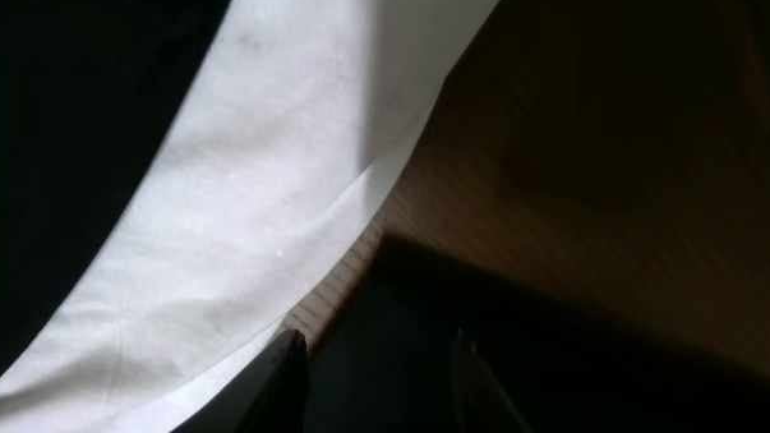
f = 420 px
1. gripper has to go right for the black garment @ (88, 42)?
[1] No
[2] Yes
[1] No
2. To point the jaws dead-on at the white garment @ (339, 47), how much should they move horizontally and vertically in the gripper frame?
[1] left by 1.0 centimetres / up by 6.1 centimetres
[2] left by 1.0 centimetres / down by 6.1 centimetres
[1] left by 1.0 centimetres / up by 6.1 centimetres
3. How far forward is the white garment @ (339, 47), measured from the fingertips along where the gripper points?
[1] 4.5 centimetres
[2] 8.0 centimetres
[1] 4.5 centimetres
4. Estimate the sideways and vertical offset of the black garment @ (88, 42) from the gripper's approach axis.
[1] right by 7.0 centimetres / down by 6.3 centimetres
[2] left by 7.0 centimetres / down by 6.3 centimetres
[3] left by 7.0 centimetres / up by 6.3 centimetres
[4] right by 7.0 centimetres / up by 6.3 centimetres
[3] left by 7.0 centimetres / up by 6.3 centimetres
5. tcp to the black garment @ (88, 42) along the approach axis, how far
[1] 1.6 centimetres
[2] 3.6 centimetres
[2] 3.6 centimetres
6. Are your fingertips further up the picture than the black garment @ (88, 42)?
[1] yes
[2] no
[2] no
